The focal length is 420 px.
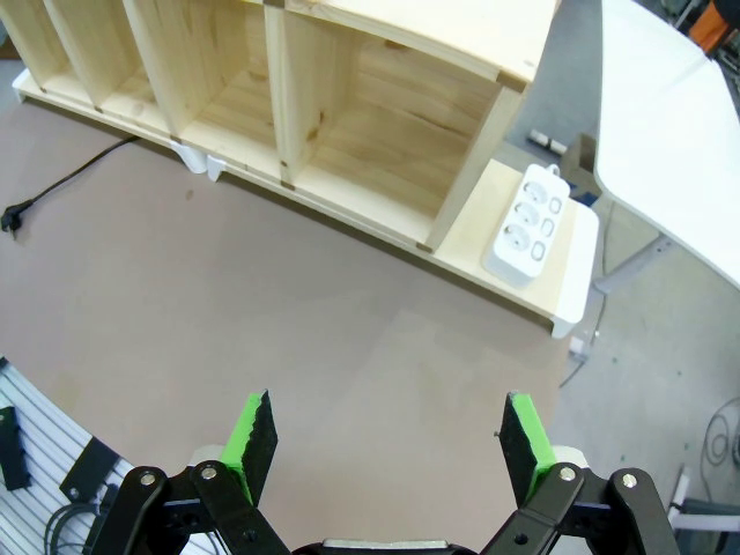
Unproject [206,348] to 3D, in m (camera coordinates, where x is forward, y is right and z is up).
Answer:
(0.493, -0.205, -0.076)

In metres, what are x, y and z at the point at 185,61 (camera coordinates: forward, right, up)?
(0.446, -0.237, 0.289)

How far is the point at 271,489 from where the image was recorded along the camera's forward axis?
1.452 ft

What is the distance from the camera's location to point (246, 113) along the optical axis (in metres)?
0.544

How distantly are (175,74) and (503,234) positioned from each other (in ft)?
1.512

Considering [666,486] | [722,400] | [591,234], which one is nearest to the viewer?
[591,234]

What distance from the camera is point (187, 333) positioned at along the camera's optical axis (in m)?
0.497

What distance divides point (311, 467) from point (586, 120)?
233.9cm

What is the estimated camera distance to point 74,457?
20.86 inches

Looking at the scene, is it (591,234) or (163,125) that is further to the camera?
(591,234)

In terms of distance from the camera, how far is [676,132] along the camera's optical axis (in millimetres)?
812

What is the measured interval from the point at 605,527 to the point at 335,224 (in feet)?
1.729

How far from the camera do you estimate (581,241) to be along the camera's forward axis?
1.815 ft

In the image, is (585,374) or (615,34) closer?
(615,34)

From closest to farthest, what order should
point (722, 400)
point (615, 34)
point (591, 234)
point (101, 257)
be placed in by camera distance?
point (101, 257) → point (591, 234) → point (615, 34) → point (722, 400)

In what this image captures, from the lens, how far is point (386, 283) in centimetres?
55.4

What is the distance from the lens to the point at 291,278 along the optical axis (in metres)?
0.541

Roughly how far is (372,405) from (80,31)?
25.78 inches

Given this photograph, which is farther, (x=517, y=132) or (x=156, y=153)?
(x=517, y=132)

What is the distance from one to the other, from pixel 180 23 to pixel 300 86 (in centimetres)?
19.1

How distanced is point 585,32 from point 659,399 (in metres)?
2.634

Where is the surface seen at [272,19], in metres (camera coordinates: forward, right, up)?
(0.285, -0.080, 0.218)

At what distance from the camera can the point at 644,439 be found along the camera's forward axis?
1.415 metres
